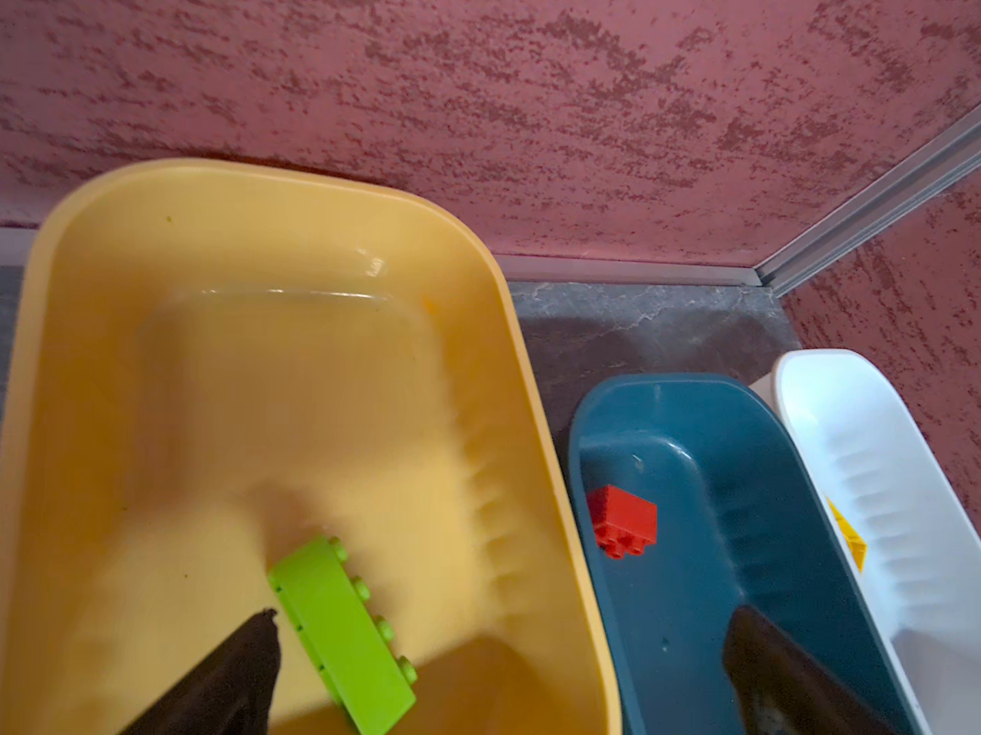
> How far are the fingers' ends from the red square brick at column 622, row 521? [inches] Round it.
6 in
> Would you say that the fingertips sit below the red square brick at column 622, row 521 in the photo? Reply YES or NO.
YES
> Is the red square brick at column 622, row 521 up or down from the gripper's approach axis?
Down
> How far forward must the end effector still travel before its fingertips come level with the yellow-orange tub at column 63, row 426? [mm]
58 mm
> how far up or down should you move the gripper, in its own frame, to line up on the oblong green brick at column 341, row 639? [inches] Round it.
Down 2 in
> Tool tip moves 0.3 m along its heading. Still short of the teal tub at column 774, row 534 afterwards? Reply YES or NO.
NO
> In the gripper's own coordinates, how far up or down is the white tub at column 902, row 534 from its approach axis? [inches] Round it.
Down 7 in
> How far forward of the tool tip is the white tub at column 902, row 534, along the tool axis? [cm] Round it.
20 cm
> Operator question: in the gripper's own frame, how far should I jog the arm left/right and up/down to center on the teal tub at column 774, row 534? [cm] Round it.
Right 16 cm, then down 11 cm
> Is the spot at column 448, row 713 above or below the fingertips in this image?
Below
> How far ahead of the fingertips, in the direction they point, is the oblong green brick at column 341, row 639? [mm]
41 mm
